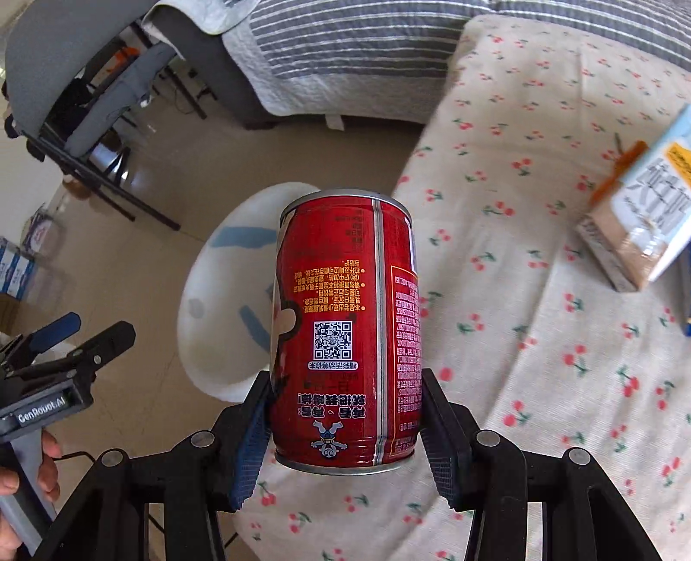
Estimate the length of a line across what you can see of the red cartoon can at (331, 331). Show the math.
Real size ≈ 4.8 cm
Edge pixels: (272, 331), (419, 332)
Size in the image = √((419 − 272)² + (332 − 331)²) = 147 px
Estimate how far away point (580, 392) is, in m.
0.127
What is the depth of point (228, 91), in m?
0.653
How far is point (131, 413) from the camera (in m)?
0.720
